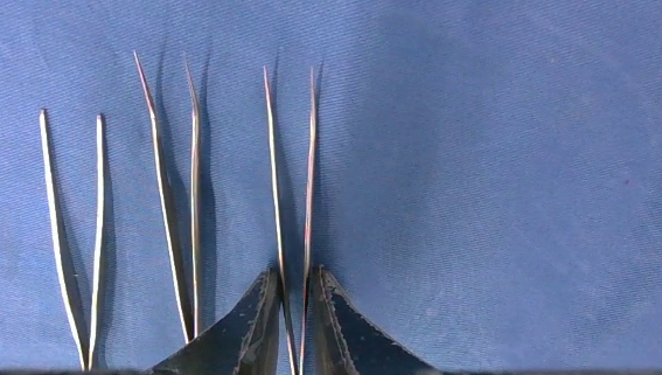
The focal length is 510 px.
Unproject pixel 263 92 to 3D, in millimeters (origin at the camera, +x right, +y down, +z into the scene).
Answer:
(-17, -24, 130)

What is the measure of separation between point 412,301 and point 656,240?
0.238 ft

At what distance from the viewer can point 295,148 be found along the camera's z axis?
136 mm

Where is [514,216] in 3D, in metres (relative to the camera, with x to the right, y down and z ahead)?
(0.052, 0.009, 0.146)

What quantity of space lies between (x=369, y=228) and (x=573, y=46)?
0.069 m

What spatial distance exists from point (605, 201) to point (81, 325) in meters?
0.159

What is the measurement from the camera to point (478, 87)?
133mm

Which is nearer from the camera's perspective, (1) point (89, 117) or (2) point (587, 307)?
(1) point (89, 117)

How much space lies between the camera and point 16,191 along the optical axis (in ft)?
0.442

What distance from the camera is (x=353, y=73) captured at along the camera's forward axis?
0.427ft

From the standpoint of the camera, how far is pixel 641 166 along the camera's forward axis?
5.65 inches

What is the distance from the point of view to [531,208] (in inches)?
5.73

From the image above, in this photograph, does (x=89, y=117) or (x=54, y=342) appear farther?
(x=54, y=342)

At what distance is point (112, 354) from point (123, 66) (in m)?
0.090

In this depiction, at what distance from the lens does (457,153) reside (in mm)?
139

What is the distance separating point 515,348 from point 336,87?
101 mm

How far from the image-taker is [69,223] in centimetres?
13.9

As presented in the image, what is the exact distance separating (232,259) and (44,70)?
70 mm

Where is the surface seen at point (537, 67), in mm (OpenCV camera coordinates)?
(52, -30, 133)

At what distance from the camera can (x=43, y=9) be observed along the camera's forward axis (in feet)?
0.395

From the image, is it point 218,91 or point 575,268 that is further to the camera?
point 575,268
